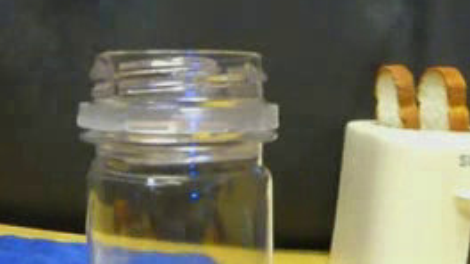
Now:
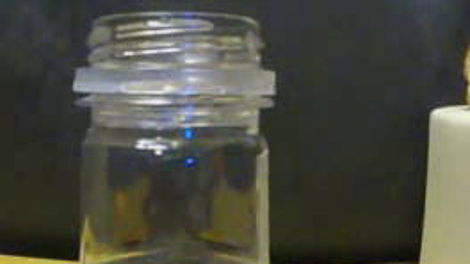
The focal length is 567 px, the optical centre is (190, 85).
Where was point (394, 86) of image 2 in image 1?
[321, 102]
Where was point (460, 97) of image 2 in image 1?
[370, 113]
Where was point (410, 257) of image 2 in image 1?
[325, 244]
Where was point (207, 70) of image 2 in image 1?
moved
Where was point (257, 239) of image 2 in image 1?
moved
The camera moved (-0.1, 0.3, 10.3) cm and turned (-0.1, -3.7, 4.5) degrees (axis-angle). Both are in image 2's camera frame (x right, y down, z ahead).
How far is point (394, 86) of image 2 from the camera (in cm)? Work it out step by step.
Match in image 1: (321, 102)
Lens distortion: too large to triangulate
Depth by eye ≈ 45.0 cm
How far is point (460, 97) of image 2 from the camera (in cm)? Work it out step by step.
Match in image 1: (370, 113)
Lens distortion: too large to triangulate
Depth by eye ≈ 44.2 cm
